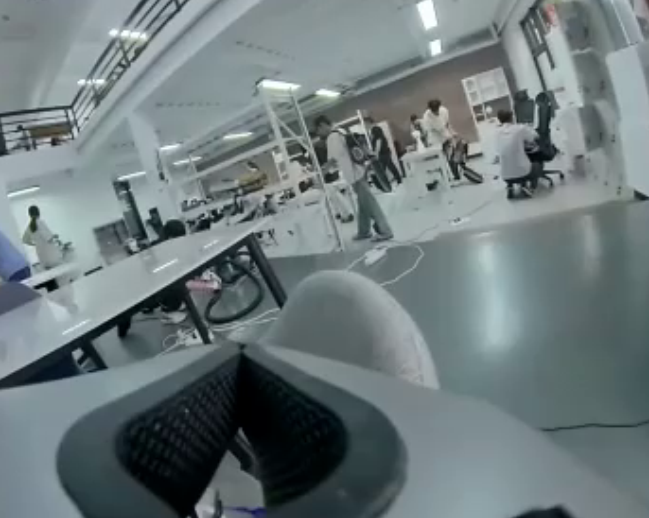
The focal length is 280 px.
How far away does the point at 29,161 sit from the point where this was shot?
10.1ft
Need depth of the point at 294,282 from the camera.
7.5ft
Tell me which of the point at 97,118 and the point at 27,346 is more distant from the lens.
the point at 97,118
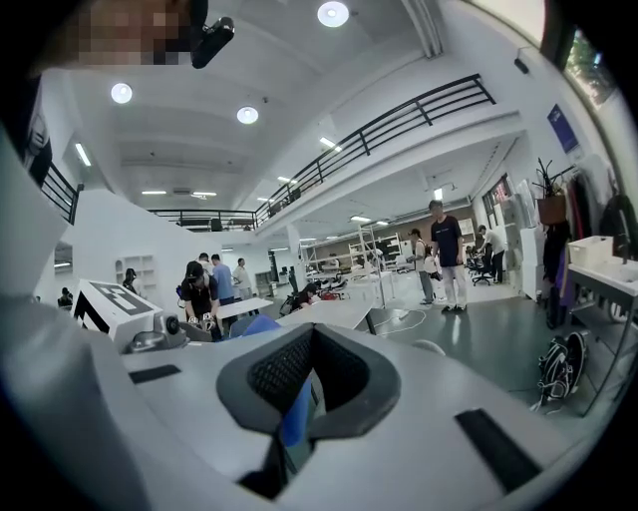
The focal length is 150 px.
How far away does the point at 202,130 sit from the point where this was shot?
10.6ft
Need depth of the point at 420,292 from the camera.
12.0ft
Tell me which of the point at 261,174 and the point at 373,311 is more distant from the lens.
the point at 261,174
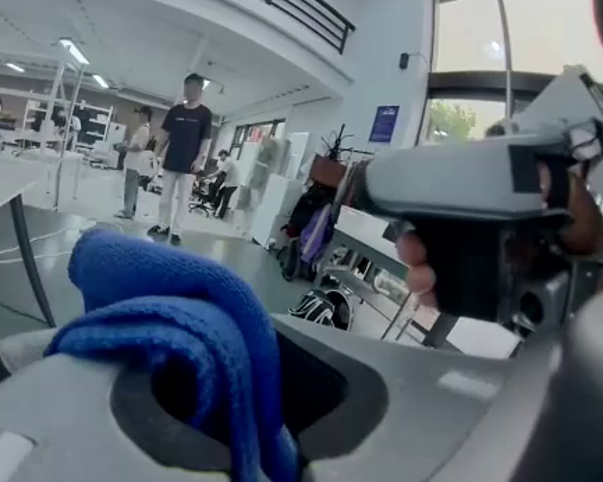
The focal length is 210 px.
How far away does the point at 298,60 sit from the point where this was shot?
6.6ft
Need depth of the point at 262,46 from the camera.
5.6ft
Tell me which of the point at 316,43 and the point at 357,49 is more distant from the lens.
the point at 357,49
